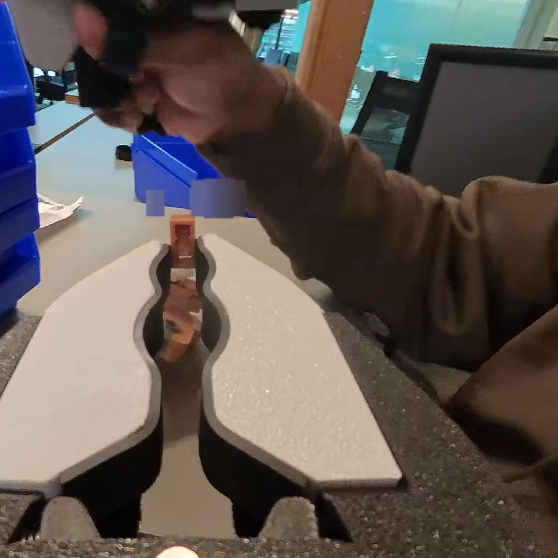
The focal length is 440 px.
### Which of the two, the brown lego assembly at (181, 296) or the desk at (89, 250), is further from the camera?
The desk, I'd say.

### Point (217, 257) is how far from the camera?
Its depth is about 113 mm.

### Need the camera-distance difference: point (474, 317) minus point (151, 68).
The gap is 160 mm.

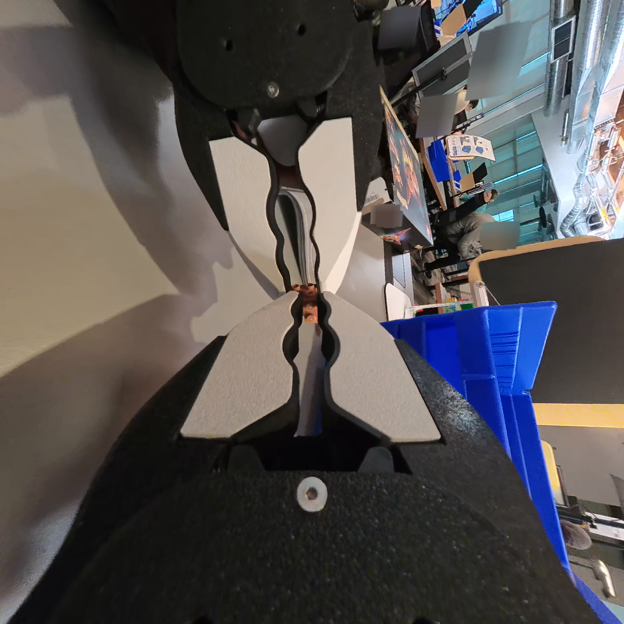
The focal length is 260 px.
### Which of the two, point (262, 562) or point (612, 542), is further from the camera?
Point (612, 542), I'd say.

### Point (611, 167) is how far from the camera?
Its depth is about 4694 mm.

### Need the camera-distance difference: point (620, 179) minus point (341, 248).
The gap is 4330 mm.

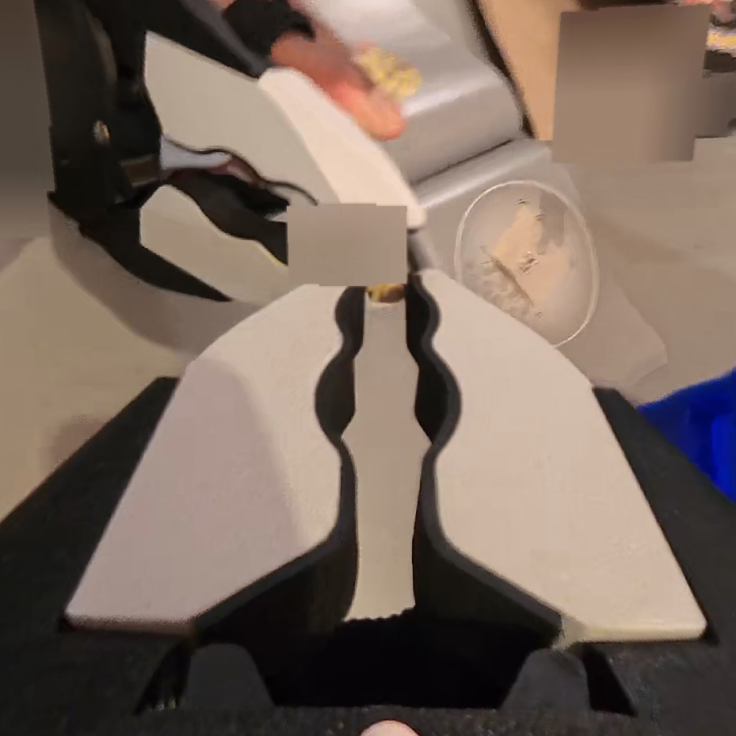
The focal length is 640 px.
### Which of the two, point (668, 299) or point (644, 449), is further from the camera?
Point (668, 299), I'd say.

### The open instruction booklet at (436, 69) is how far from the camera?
Its depth is about 418 mm.

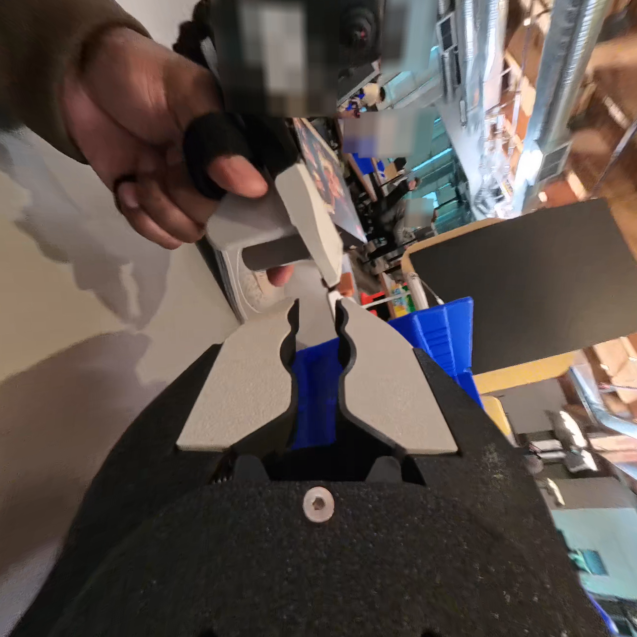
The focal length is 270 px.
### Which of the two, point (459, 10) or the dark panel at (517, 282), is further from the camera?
Point (459, 10), I'd say.

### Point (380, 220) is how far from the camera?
Its depth is about 3982 mm.

